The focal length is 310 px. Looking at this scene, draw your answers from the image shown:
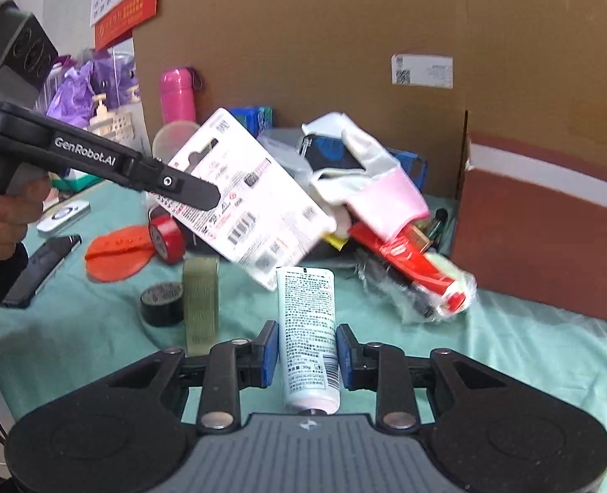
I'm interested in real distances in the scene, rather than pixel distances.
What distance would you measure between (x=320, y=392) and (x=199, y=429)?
0.068 metres

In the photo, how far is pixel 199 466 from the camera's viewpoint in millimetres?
42

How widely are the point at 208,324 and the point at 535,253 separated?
0.838ft

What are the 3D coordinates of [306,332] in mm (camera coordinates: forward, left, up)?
(126, -1, -36)

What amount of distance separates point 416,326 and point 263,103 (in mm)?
414

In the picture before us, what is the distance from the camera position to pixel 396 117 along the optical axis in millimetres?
377

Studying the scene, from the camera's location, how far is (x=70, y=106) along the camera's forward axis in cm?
59.0

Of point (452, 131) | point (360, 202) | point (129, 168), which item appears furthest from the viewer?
point (452, 131)

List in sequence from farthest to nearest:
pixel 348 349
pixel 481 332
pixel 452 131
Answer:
pixel 452 131
pixel 481 332
pixel 348 349

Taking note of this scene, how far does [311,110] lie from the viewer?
0.434m

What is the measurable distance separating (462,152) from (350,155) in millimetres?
165

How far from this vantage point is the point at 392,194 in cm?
26.2

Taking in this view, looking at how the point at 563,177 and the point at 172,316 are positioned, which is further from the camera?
the point at 563,177

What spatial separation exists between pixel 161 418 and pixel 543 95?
43.5 cm

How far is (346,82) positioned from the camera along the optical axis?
0.387 metres

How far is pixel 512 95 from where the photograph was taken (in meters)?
0.280

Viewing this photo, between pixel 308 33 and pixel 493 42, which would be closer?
pixel 493 42

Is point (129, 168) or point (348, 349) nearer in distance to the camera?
point (348, 349)

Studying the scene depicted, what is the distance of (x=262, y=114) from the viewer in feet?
1.439

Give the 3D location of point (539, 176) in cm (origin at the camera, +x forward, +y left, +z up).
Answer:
(29.2, -28.8, 9.0)

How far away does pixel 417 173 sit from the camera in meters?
0.300

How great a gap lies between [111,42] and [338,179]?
30.68 inches

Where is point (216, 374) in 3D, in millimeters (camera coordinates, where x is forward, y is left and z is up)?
(73, 23, -33)
